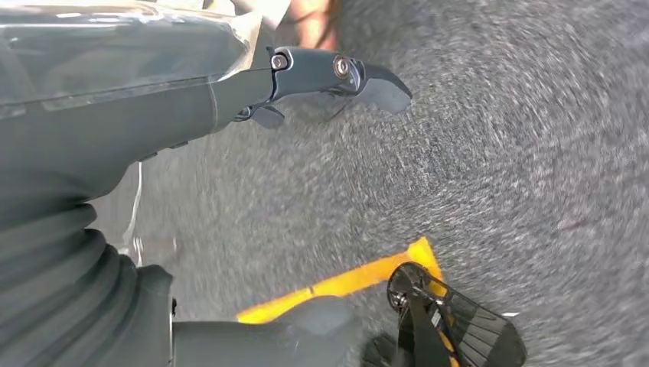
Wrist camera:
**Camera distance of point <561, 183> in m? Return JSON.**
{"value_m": 0.483}

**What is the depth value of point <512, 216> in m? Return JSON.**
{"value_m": 0.518}

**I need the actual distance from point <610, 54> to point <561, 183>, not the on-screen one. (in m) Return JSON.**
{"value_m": 0.190}

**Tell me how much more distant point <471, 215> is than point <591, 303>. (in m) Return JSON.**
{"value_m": 0.101}

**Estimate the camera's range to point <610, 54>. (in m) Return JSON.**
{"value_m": 0.459}

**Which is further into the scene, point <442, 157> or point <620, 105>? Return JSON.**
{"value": "point <442, 157>"}

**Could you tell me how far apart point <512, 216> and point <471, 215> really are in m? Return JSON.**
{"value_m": 0.060}

